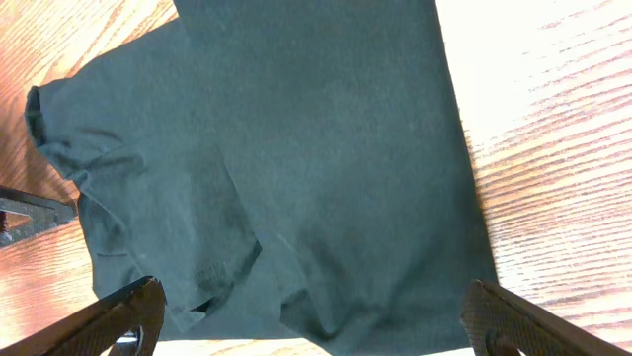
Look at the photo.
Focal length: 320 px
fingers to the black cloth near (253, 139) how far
150 millimeters
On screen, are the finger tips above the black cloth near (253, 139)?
no
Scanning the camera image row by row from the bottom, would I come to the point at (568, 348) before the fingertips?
yes
